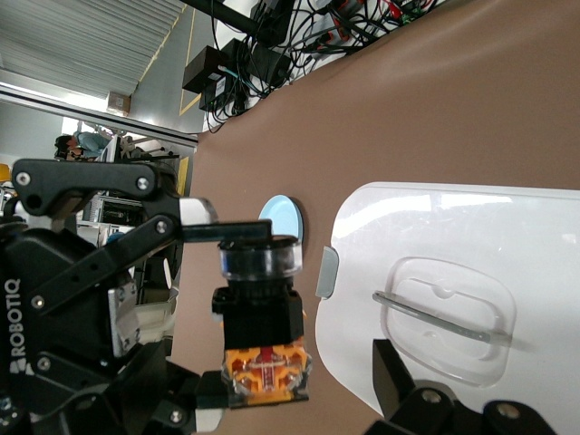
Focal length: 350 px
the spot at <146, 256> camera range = 0.149 m
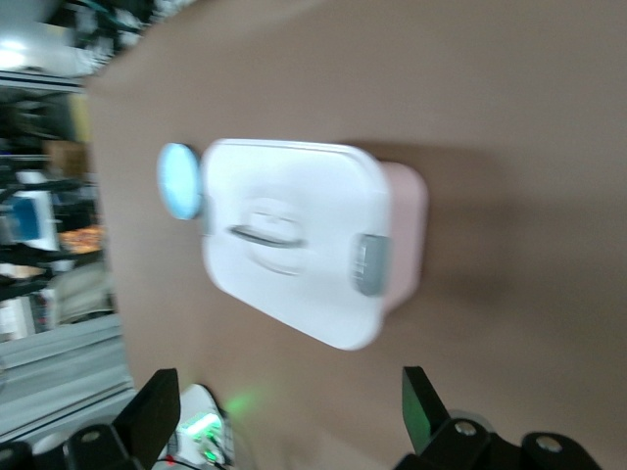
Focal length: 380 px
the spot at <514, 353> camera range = 0.456 m
